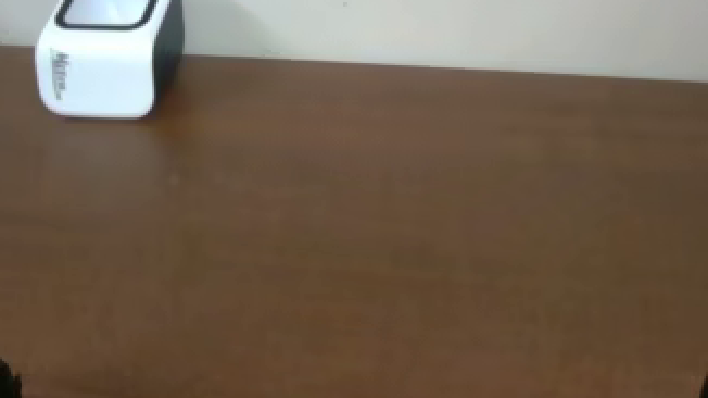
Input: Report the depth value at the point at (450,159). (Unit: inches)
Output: approx. 19.2 in
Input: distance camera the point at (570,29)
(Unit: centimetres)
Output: approx. 59.2 cm
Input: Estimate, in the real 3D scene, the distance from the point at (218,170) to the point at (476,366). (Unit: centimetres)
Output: approx. 22.8 cm
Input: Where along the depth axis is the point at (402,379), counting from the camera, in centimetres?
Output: approx. 32.4 cm
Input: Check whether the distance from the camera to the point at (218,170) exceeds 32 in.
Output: no
